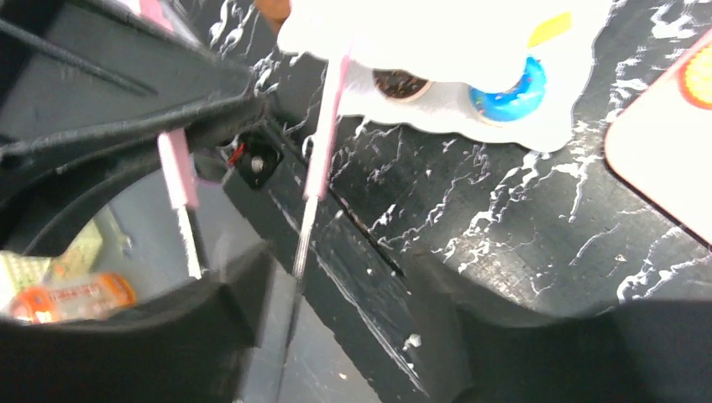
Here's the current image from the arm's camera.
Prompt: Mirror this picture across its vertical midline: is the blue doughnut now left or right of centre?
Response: Left

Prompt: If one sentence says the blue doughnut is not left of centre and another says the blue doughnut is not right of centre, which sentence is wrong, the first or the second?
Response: The second

